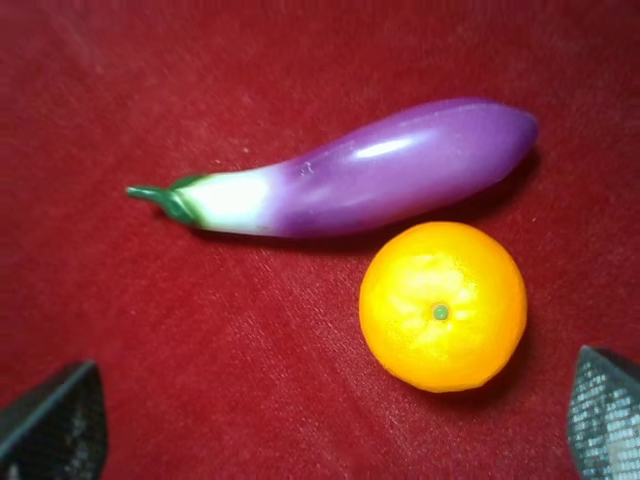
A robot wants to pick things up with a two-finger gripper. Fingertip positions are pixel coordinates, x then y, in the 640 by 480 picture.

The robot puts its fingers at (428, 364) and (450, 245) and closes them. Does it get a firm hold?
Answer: No

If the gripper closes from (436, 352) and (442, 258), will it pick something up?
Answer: No

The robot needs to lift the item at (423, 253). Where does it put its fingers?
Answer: [[351, 348], [533, 257]]

